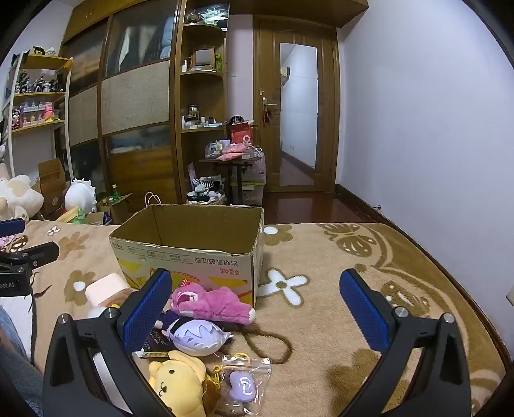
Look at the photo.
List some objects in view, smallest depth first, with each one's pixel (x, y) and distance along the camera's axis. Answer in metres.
purple haired plush doll: [193, 337], 0.179 m
pink plush toy: [189, 299], 0.224 m
light pink object: [111, 289], 0.232 m
cardboard box: [212, 247], 0.400 m
cardboard box: [96, 218], 0.877 m
cardboard box: [119, 212], 1.084 m
light pink object: [227, 157], 1.165 m
light pink object: [238, 147], 1.200 m
wooden door: [296, 93], 1.720 m

